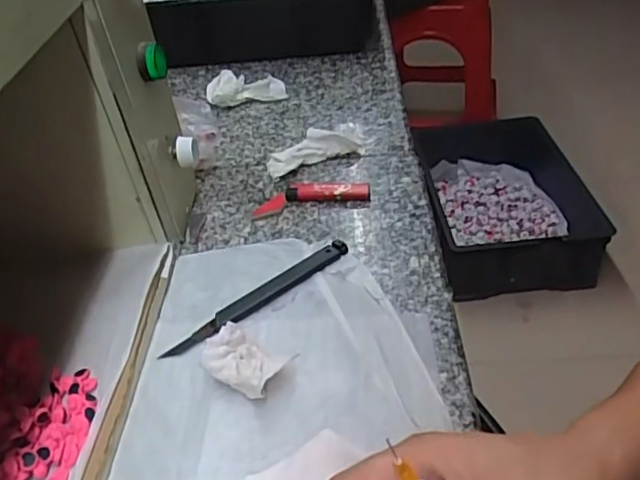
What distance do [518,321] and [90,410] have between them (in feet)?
4.526

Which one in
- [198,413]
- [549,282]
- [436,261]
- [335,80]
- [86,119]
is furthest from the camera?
[549,282]

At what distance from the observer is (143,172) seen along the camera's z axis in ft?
1.467

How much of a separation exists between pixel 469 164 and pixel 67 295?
195.2 centimetres

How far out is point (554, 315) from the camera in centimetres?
159.7

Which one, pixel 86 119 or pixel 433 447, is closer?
pixel 433 447

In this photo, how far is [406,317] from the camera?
0.435 meters

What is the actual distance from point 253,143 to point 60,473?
1.377 feet

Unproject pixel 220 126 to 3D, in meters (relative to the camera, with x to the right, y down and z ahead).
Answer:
(-0.120, -0.138, 0.717)

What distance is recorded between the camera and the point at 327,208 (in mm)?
549

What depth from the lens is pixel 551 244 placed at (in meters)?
1.554

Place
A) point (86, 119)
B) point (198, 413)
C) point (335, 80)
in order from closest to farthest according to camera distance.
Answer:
point (198, 413) < point (86, 119) < point (335, 80)

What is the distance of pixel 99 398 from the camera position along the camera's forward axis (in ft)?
1.235

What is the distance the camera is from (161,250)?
480 mm

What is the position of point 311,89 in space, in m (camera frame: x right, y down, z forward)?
(-0.012, -0.200, 0.793)

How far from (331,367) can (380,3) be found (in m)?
0.925

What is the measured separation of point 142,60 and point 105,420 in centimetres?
26.5

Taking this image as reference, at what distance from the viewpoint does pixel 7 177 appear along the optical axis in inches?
18.84

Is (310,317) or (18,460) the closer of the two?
(18,460)

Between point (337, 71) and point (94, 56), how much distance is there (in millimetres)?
507

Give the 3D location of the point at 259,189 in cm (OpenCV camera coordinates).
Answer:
(-5.9, -4.9, 58.6)

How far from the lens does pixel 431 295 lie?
0.452m

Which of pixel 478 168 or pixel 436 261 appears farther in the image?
pixel 478 168
